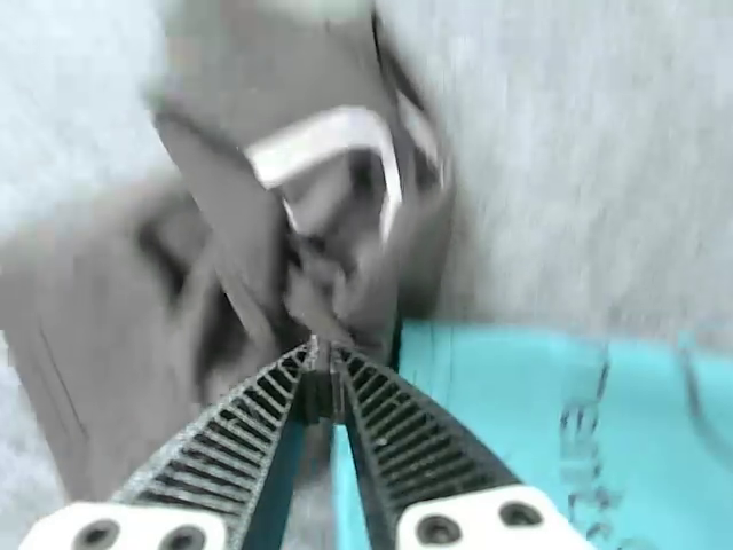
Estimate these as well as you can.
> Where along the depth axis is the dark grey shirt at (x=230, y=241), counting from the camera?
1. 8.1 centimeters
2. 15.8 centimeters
2
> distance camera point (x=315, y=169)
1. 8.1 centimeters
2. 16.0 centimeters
2
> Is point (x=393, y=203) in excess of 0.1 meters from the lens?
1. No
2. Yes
2
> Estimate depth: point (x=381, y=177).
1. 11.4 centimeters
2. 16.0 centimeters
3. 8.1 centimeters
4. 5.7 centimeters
2
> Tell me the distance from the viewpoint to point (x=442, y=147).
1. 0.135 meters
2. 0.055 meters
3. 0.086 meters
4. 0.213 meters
4
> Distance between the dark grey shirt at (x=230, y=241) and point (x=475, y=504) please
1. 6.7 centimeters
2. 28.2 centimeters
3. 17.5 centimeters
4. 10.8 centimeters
4
